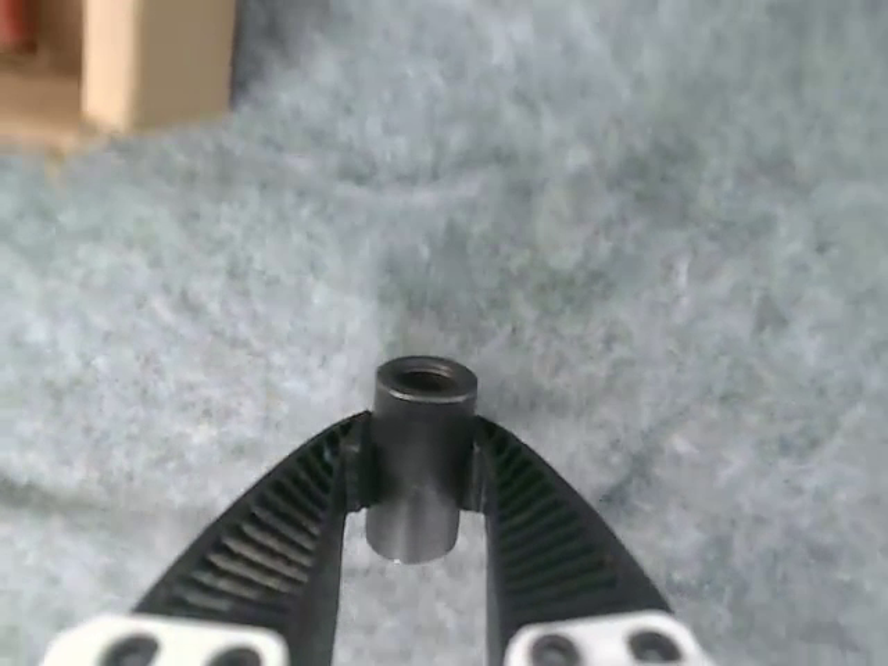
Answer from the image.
For the dark cylindrical metal sleeve, is its width over 3 cm? (Y/N) Answer: N.
How far off is the dark cylindrical metal sleeve from whoever took this picture? Roughly is fine. Tell me briefly. Answer: 11 cm from the camera.
Quick question, how long is the dark cylindrical metal sleeve? Roughly is fine. Tell me briefly. Answer: It comes to about 4 cm.
